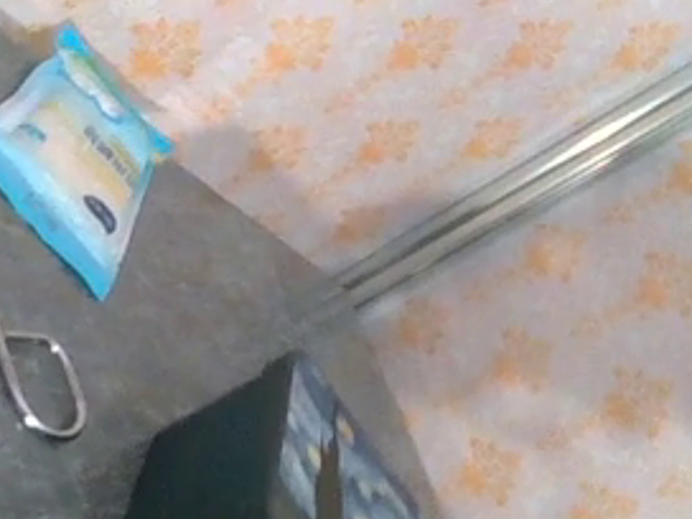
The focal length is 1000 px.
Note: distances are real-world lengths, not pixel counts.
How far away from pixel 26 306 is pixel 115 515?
0.09 meters

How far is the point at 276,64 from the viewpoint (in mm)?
679

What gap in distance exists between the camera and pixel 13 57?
1.694 feet

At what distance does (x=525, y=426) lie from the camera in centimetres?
82.6

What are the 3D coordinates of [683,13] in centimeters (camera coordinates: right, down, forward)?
(23.8, -17.5, 79.9)

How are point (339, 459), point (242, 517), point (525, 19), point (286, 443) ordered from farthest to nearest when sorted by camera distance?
point (525, 19)
point (339, 459)
point (286, 443)
point (242, 517)

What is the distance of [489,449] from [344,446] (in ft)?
1.46

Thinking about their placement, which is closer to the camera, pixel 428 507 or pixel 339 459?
pixel 339 459

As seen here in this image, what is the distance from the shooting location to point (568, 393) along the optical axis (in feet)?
2.70

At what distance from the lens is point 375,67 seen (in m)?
0.72

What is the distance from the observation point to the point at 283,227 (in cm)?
82.8

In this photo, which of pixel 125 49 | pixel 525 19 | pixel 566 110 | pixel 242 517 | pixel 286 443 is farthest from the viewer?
pixel 566 110

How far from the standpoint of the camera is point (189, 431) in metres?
0.41

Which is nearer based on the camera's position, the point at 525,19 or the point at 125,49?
the point at 125,49

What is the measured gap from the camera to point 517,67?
0.78 metres

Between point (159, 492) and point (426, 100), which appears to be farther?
point (426, 100)

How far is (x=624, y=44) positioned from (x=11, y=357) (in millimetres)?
581

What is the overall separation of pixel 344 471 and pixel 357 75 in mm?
388

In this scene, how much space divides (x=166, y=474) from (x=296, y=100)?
1.265ft

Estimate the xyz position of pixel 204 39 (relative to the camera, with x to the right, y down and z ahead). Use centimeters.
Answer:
(-9.0, -13.7, 63.8)

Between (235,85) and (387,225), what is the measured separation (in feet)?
0.81

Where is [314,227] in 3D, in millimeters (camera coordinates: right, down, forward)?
(-28, -25, 844)

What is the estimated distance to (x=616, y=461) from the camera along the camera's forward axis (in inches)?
30.97
